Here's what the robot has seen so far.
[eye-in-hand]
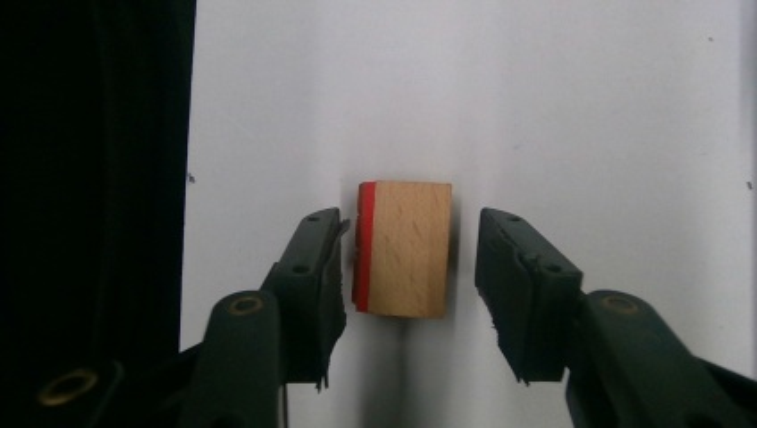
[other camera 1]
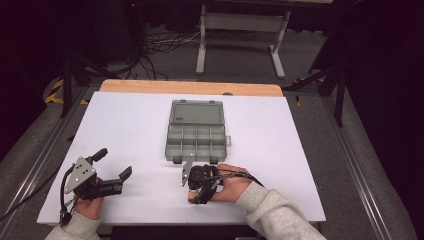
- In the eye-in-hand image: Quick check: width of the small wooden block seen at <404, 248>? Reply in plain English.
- Looks like 0.024 m.
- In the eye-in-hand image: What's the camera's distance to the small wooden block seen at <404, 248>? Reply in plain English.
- It's about 0.102 m away.
